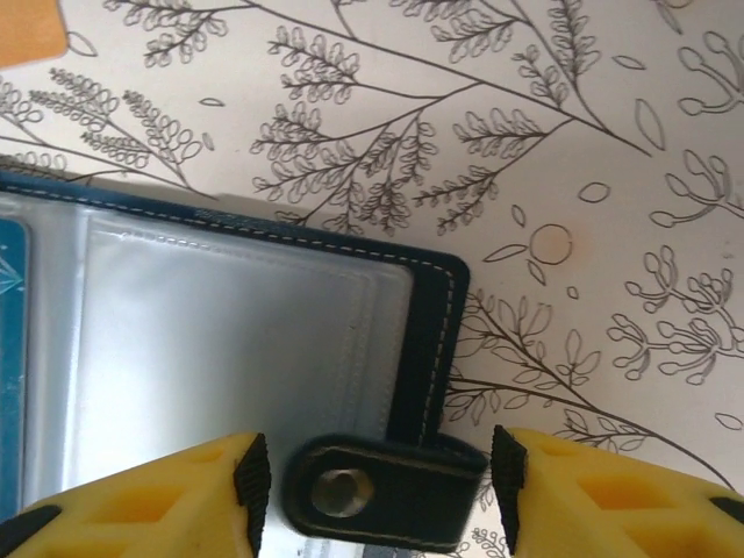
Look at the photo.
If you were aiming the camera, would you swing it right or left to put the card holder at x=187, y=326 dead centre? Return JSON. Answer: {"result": "left"}
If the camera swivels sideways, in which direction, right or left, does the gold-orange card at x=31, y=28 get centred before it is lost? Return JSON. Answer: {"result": "left"}
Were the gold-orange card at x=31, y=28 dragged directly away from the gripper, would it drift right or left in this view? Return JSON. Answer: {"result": "left"}
